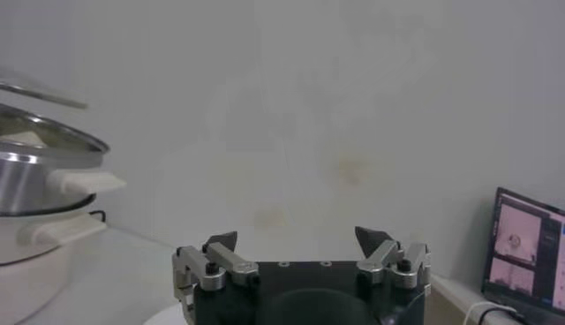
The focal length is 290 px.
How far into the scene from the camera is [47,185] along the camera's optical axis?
0.305m

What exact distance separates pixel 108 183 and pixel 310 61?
20.26 inches

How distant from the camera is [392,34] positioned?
27.61 inches

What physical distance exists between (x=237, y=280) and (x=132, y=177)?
0.640 metres

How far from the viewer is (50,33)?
68.1 centimetres

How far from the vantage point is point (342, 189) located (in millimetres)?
718

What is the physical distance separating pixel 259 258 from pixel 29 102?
654 millimetres

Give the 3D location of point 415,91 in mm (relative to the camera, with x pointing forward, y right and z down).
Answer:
(712, 317, -182)

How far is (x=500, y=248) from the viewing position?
680mm

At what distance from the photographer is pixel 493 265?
2.196 ft

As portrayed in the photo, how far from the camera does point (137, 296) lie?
0.476 metres

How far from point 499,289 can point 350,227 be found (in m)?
0.355

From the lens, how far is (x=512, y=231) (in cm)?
69.2

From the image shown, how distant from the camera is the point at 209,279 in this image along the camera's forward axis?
0.143 m

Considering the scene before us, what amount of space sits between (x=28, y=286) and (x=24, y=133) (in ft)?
0.775

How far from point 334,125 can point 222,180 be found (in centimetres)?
29.8

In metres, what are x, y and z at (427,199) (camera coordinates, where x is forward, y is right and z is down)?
(0.731, 0.356, 0.083)

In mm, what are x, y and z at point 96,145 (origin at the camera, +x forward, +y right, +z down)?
(430, -280, -31)
